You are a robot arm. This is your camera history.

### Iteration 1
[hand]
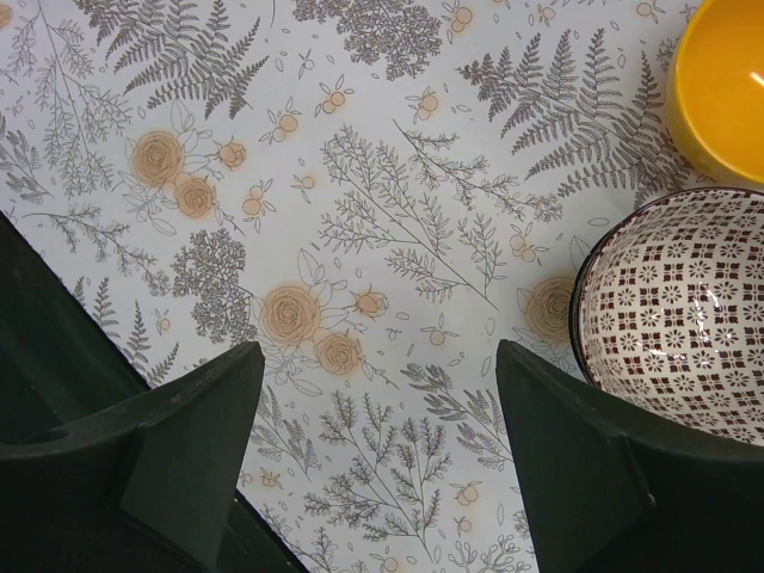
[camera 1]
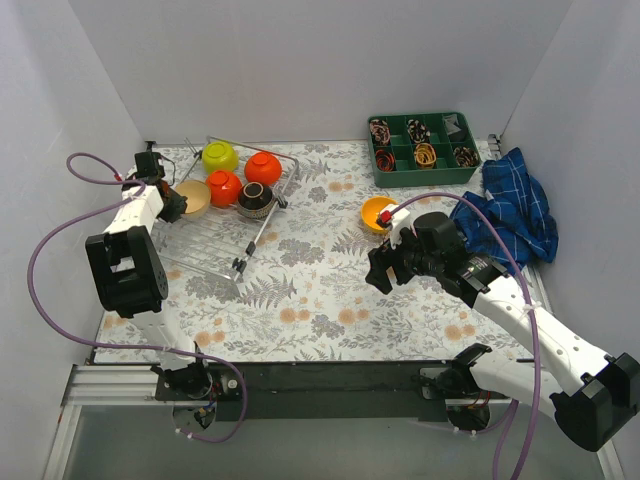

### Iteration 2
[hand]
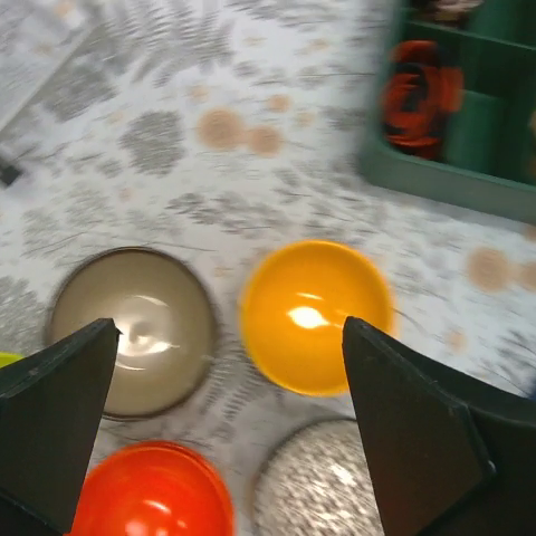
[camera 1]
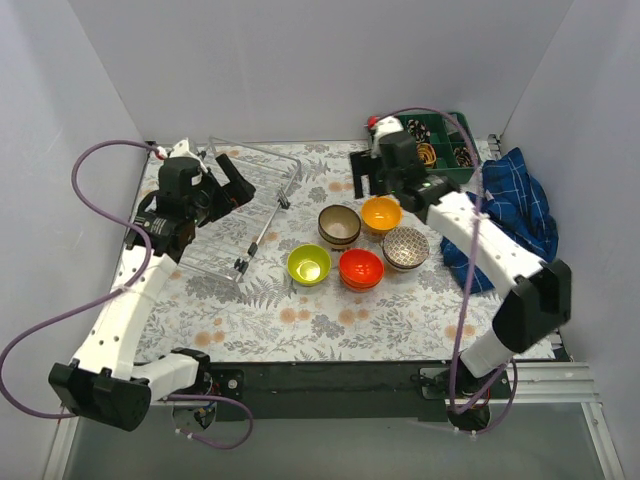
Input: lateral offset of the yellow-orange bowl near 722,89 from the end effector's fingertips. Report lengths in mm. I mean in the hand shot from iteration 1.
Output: Roughly 187 millimetres right.
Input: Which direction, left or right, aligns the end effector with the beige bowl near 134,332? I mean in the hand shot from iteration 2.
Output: Hmm, left.
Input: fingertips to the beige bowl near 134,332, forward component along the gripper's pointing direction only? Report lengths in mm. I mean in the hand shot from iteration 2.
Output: Around 83 millimetres forward.
